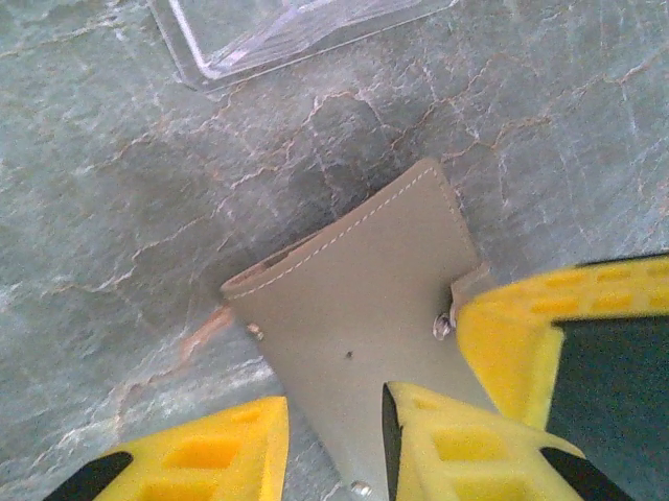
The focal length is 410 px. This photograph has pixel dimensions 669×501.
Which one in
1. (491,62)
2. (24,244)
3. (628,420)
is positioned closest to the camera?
(628,420)

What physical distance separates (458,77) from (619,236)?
11.8 cm

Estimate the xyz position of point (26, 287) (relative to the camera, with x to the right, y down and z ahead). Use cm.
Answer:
(-8.1, 1.0, 10.9)

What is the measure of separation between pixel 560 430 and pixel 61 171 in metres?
0.140

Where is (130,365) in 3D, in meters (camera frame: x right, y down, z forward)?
(-0.060, 0.034, 0.122)

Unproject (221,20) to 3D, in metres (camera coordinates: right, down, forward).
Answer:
(-0.030, -0.065, 0.114)

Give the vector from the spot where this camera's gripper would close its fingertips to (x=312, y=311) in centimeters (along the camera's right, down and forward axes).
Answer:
(-0.6, -1.7, 2.9)

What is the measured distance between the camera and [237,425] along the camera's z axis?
0.240 ft

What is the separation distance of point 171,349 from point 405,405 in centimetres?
7.9

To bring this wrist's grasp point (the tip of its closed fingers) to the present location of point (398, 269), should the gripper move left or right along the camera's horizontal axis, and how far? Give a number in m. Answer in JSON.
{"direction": "right", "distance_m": 0.021}

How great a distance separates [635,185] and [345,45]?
0.157 metres

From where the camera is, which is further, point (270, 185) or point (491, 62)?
point (491, 62)

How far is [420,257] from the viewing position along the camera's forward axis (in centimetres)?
13.3

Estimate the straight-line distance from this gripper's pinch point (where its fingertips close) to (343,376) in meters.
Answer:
0.038

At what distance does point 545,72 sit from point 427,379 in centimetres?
12.8

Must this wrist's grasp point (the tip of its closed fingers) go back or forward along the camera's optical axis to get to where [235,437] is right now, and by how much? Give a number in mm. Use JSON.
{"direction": "back", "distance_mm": 24}

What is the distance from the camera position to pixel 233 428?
0.236 ft

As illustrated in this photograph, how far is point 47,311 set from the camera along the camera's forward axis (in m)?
0.112

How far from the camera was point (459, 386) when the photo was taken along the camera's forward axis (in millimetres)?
152

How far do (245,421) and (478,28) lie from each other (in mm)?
149

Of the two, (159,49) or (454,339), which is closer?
(159,49)

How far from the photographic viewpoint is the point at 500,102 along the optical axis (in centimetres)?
15.6

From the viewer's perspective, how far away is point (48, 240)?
0.357 ft

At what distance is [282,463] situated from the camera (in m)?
0.085

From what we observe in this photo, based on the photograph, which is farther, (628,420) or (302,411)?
(302,411)

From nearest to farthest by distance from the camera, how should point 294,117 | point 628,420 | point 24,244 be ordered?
1. point 628,420
2. point 24,244
3. point 294,117

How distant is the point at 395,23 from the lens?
0.134 meters
